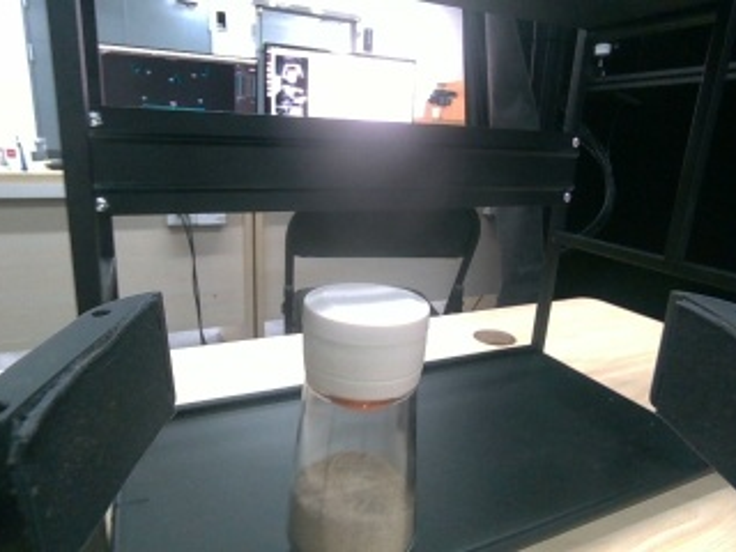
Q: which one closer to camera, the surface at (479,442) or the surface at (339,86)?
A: Should be the surface at (479,442).
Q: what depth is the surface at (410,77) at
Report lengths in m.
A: 1.99 m from the camera.
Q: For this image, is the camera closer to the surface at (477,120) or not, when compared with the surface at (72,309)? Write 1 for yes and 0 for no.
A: 0
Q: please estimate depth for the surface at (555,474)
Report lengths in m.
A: 0.34 m.
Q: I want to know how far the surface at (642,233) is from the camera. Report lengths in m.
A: Approximately 1.63 m.
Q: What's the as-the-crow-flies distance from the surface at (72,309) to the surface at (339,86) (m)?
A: approx 1.21 m
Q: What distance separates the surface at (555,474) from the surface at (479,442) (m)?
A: My estimate is 0.06 m.
